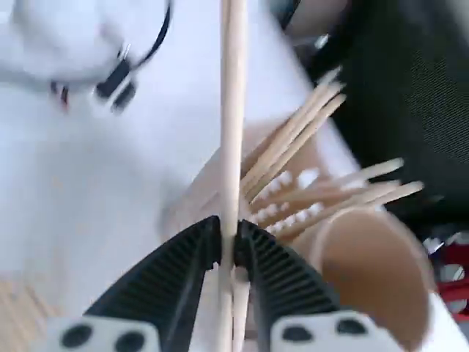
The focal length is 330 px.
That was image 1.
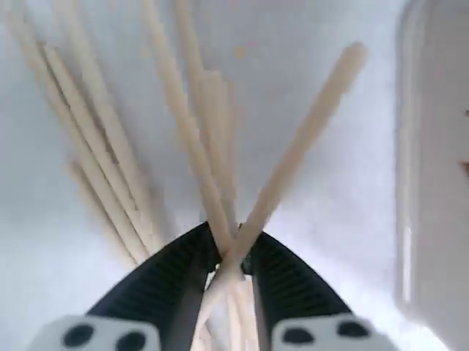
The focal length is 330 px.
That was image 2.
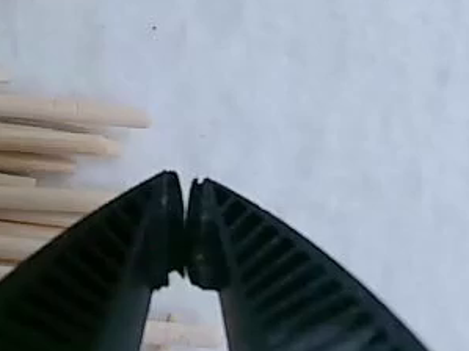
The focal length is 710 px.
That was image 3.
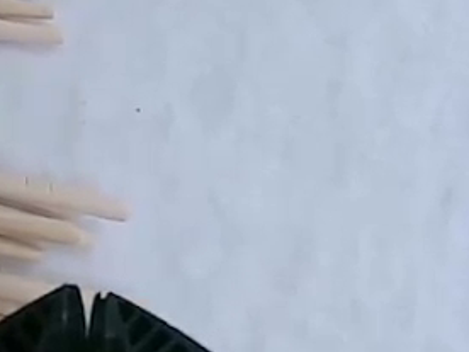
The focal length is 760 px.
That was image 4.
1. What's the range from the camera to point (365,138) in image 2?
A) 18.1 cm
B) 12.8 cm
B
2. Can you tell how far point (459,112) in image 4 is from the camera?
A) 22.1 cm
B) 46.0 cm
A
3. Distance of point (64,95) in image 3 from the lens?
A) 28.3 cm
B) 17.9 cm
B
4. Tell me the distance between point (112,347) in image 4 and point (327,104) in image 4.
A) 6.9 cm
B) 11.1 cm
B
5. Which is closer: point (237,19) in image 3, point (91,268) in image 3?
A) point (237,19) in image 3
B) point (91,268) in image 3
B
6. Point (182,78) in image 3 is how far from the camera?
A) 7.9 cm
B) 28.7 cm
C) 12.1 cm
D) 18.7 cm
D
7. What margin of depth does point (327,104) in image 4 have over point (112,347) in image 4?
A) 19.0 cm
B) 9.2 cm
B
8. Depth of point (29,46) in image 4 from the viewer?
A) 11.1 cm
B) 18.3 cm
B
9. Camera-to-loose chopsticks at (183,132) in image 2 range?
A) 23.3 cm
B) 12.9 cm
B
